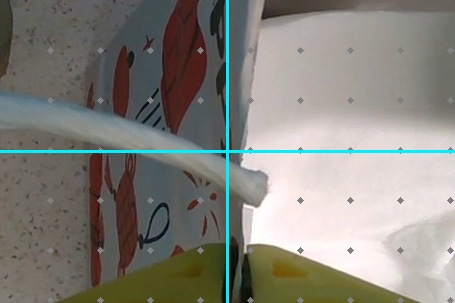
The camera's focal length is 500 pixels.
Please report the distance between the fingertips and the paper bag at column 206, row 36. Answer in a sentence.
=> Distance is 4.7 centimetres.
